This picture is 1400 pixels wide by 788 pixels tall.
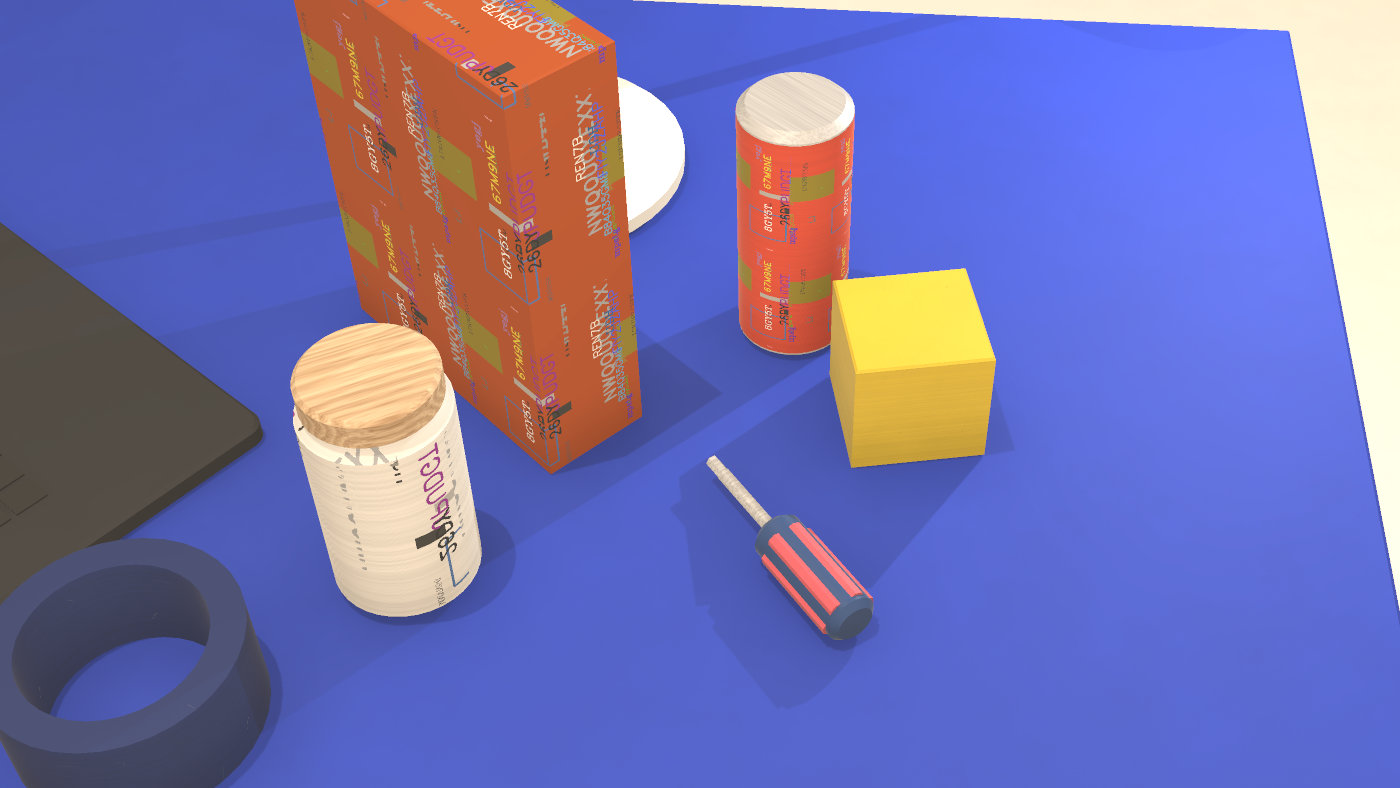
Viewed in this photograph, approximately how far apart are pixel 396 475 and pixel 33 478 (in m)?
0.216

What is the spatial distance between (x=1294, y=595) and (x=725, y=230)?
34.6cm

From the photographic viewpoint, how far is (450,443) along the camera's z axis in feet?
2.307

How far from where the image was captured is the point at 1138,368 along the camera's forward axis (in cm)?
84.9

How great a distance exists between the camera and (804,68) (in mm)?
1034

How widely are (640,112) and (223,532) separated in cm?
33.9

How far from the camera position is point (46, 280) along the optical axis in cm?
89.9

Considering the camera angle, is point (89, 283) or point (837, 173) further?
point (89, 283)

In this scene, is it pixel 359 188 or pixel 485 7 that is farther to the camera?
pixel 359 188

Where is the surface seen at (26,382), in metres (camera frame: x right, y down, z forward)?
(-0.322, -0.006, 0.846)

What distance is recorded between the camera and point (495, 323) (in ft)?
2.535

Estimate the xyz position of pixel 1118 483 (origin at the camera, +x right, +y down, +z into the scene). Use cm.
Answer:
(18.9, 4.0, 79.7)

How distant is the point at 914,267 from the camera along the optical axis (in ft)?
2.973

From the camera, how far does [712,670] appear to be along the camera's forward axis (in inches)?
28.74

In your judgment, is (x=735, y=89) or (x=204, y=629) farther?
(x=735, y=89)

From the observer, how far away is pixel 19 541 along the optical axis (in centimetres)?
77.5

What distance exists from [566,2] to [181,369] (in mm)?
373
